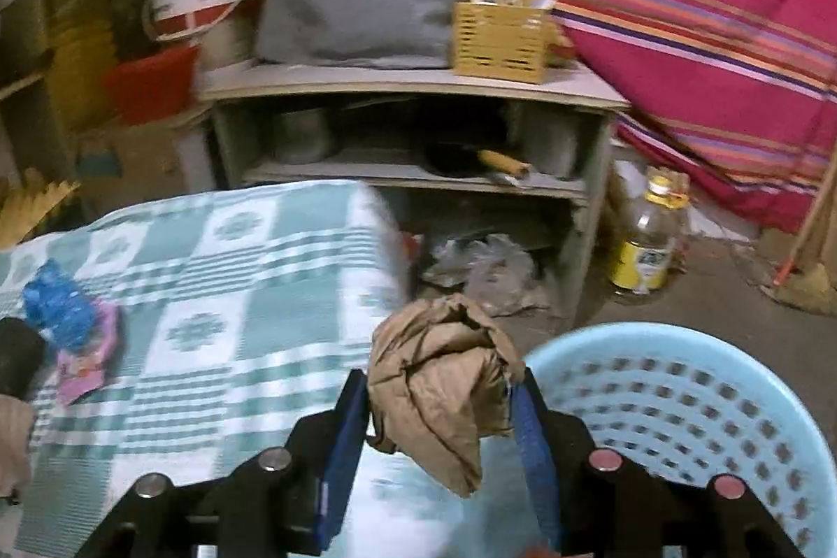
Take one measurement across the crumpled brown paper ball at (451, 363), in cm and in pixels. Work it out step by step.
Actual size ≈ 4.5 cm
Edge pixels: (402, 454), (481, 309)
Apparent size = √((481 - 402)² + (454 - 309)²) = 165 px
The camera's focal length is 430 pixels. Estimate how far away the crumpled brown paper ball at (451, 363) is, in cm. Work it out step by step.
Distance = focal length · actual size / apparent size = 430 · 4.5 / 165 = 11.7 cm
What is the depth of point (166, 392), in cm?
24.5
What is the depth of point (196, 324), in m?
0.301
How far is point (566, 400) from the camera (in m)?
0.285
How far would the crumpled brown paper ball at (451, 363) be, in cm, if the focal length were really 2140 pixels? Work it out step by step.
Distance = focal length · actual size / apparent size = 2140 · 4.5 / 165 = 58.4 cm
